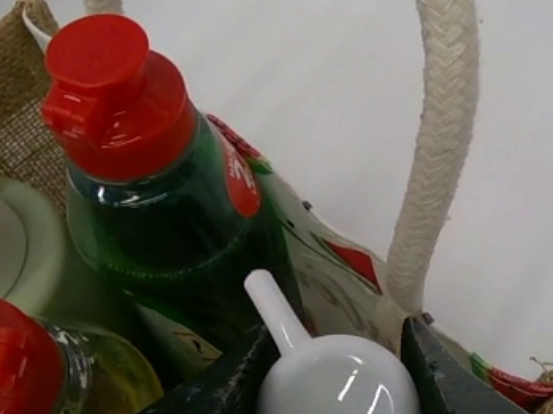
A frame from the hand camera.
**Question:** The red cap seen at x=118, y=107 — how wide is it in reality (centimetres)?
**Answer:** 2.8 centimetres

